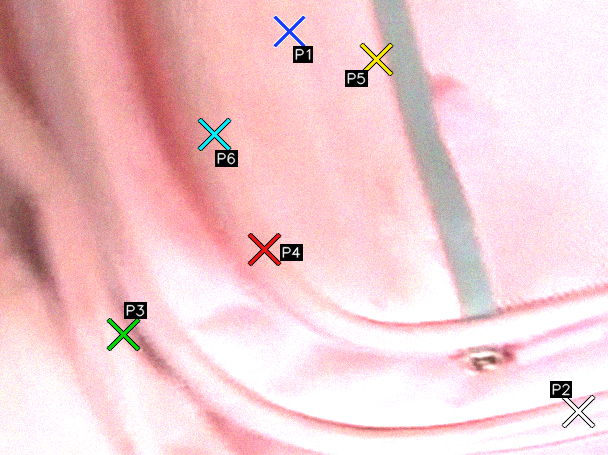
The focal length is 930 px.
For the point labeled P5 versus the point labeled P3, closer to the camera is the point labeled P3.
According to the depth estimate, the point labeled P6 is 0.201 m from the camera.
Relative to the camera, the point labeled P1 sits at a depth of 0.212 m.
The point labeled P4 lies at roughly 0.201 m from the camera.
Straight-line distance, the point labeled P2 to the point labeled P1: 0.114 m.
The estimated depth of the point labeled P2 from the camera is 0.222 m.
